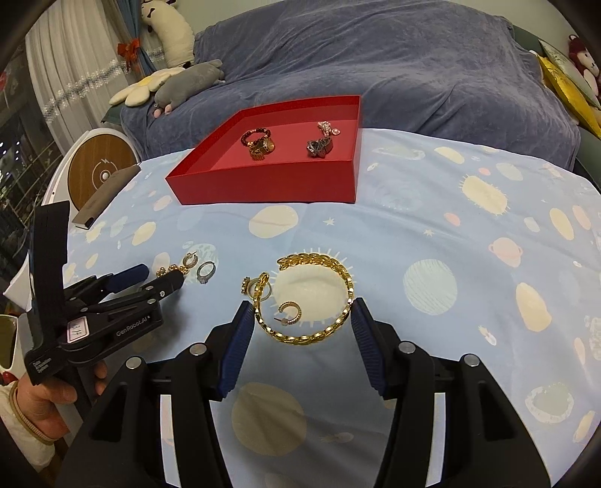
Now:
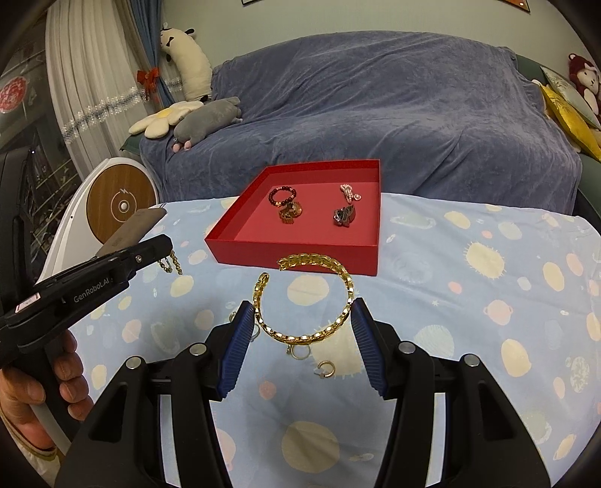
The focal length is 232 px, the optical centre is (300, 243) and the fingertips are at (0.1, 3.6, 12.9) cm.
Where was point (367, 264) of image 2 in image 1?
[344, 190]
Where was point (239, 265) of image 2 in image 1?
[202, 204]
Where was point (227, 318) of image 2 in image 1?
[183, 258]
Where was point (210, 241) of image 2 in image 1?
[172, 178]
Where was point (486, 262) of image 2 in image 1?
[486, 197]
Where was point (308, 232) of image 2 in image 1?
[278, 161]
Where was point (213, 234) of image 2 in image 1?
[176, 172]
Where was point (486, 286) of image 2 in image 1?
[489, 221]
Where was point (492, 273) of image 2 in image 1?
[494, 209]
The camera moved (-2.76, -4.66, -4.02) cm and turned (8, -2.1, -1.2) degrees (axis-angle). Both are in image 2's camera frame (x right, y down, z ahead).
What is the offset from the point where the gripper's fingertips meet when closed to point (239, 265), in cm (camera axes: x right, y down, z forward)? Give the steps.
Match in image 1: (202, 204)
Lens distortion: too large to triangulate
Estimated depth ≈ 33.1 cm
Right of the camera ≈ -9.0 cm
Down from the camera ≈ 3.3 cm
Offset = (right, down, depth) - fingertips = (-9.0, 3.3, 33.1) - (0.1, 3.6, 12.9) = (-9.1, -0.3, 20.2) cm
Between the fingers? no
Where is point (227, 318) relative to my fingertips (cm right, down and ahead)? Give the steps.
Match in image 1: (183, 258)
Lens distortion: too large to triangulate
Estimated depth ≈ 26.5 cm
Right of the camera ≈ -9.0 cm
Down from the camera ≈ 9.2 cm
Offset = (right, down, depth) - fingertips = (-9.0, 9.2, 26.5) - (0.1, 3.6, 12.9) = (-9.1, 5.6, 13.6) cm
Between the fingers? no
